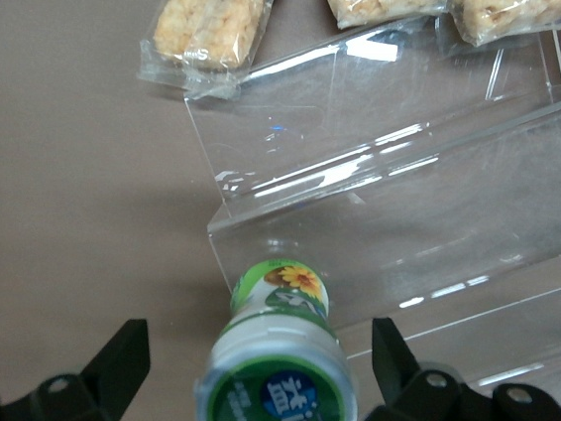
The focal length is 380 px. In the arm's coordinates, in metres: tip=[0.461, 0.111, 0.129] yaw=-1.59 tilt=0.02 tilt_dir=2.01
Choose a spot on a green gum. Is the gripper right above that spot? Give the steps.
Green gum: at (275, 379)
Going straight down, the gripper lands at: (263, 322)
Error right in the image ≈ 0.006 m
Error up in the image ≈ -0.003 m
Image right, in the arm's axes = (cos(yaw), sin(yaw)) = (cos(-1.59), sin(-1.59)) = (-0.019, -1.000)
Image up, in the arm's axes = (-sin(yaw), cos(yaw)) = (1.000, -0.019)
Move = error right × image right + error up × image up = 0.006 × (-0.019, -1.000) + (-0.003) × (1.000, -0.019) = (-0.003, -0.006) m
New position = tip + move = (0.461, 0.111) + (-0.003, -0.006) = (0.458, 0.105) m
Distance to move = √((-0.003)² + (-0.006)²) = 0.007 m
Lined up (within 0.02 m)? 0.007 < 0.02, so yes
